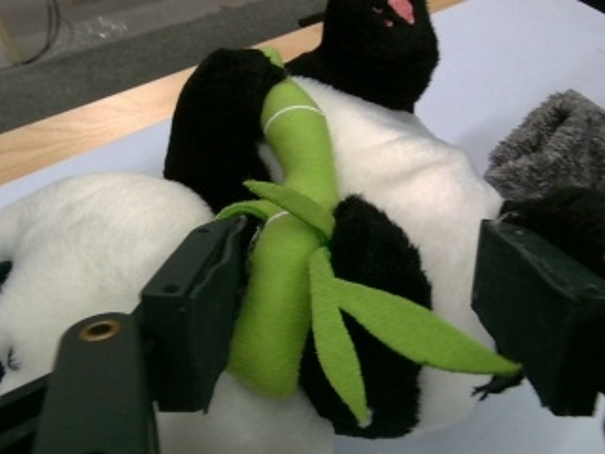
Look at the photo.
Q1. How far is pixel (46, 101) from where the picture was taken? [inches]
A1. around 48.5 in

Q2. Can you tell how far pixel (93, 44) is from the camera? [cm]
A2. around 140.2 cm

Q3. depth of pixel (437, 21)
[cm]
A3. around 38.4 cm

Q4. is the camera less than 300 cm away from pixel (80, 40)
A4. yes

